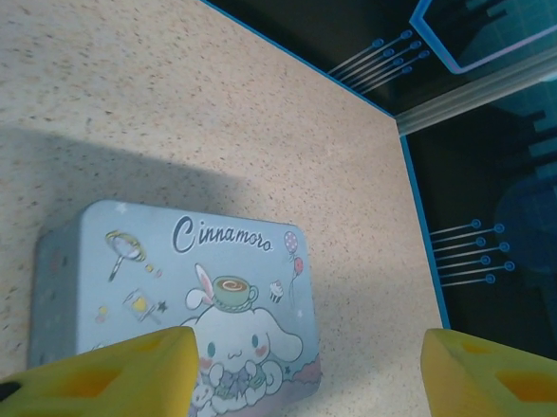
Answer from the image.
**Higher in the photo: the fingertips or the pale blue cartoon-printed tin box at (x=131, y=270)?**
the pale blue cartoon-printed tin box at (x=131, y=270)

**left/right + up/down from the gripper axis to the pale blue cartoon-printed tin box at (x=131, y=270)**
left 9.2 centimetres, then down 4.1 centimetres

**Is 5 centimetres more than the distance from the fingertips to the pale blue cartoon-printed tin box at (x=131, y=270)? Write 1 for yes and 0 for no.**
0

